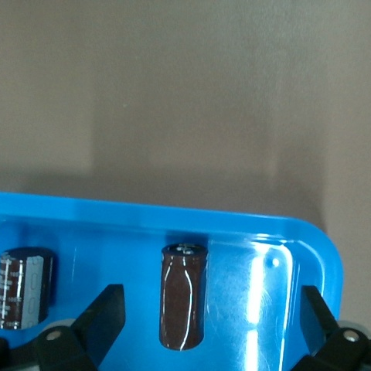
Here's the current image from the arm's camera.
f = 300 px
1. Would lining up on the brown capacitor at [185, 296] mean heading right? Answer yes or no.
no
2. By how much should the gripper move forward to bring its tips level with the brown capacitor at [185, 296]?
Roughly 0.019 meters ahead of the tips.
